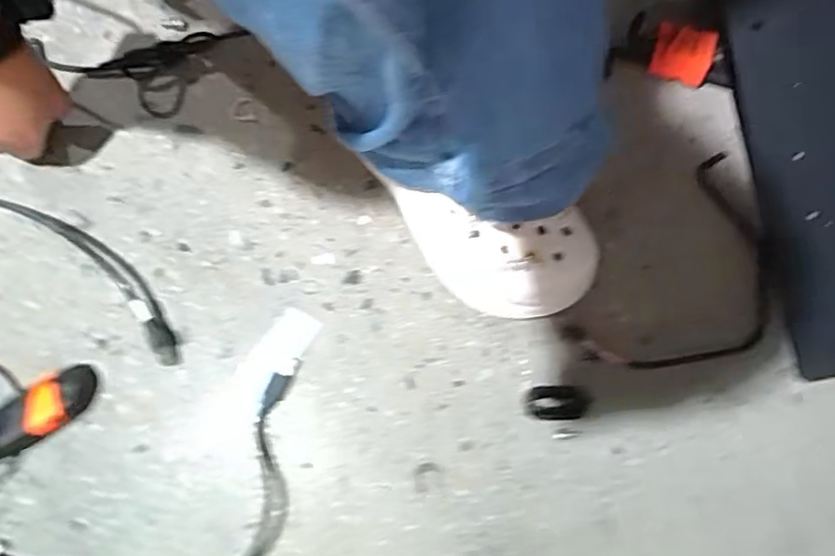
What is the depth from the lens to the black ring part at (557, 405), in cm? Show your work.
Edge pixels: (523, 402), (591, 402)
Real size parallel to the image plane ≈ 5.4 cm
Size in the image = 591 − 523 = 68 px
Focal length ≈ 590 px
Distance from the camera = focal length × real size ÷ size in the image = 590 × 5.4 ÷ 68 = 46.9 cm
